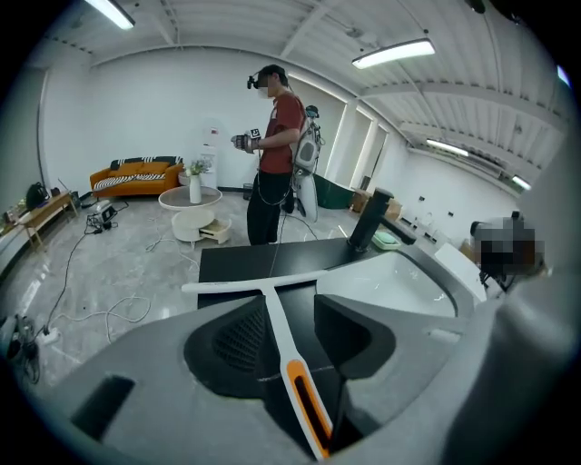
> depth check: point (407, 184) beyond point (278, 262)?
Yes.
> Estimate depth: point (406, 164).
Roughly 409 cm.
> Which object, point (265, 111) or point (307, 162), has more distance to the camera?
Point (265, 111).
